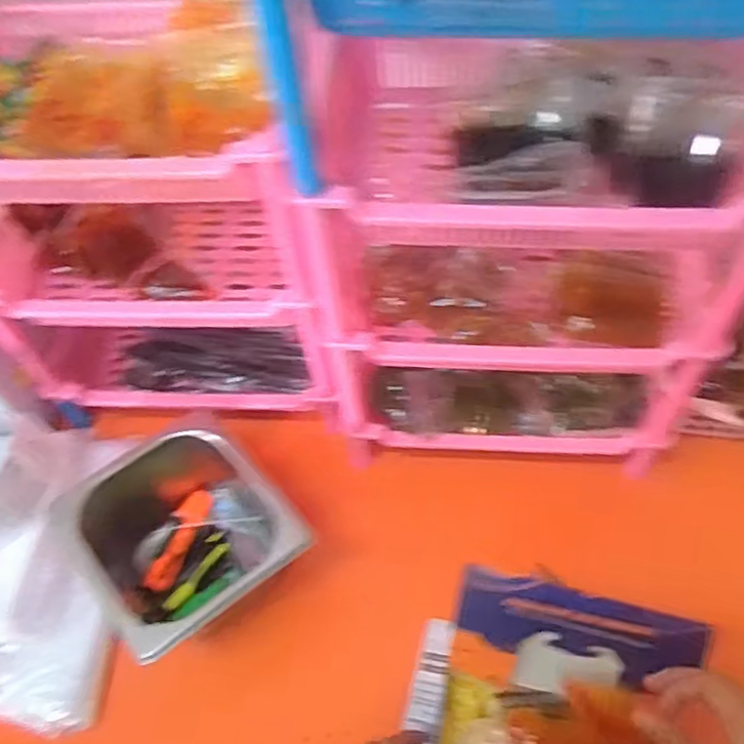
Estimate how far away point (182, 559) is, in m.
0.571
